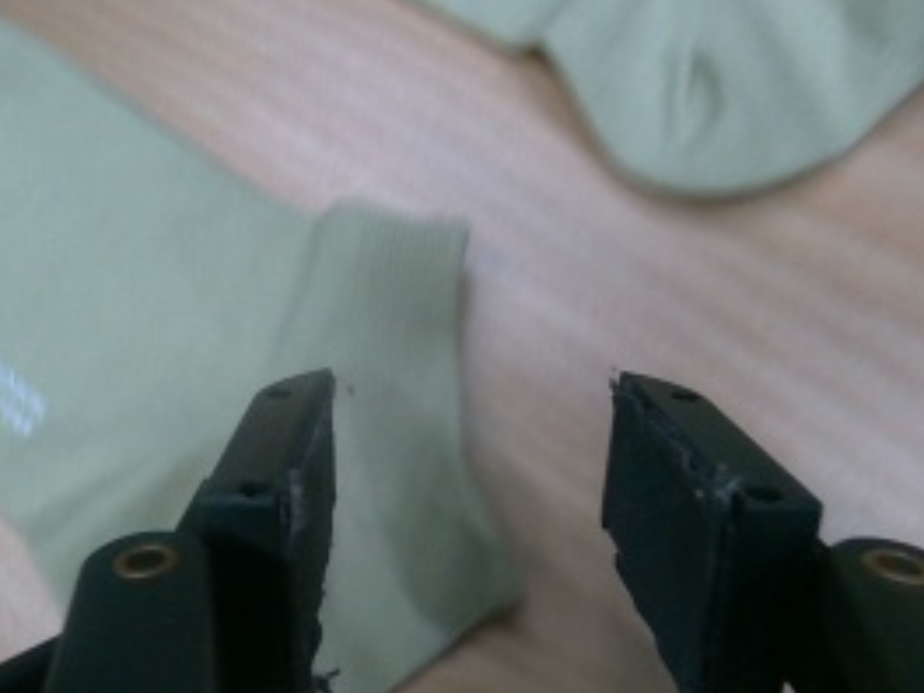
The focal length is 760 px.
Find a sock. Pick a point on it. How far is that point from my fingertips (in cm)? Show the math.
Where the fingertips would meet: pixel (457, 446), depth ≈ 11.2 cm
Sock: pixel (47, 285), depth ≈ 15.4 cm
Ahead = object depth − fingertip depth = 15.4 − 11.2 = 4.2 cm
Right of the fingertips ≈ -8.0 cm
Down from the fingertips ≈ -3.0 cm
Straight-line distance = √(ahead² + right² + down²) = √(4.2² + (-8.0)² + (-3.0)²) = 9.5 cm
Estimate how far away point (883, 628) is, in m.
0.060
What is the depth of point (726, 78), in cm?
15.2
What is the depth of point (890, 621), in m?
0.061
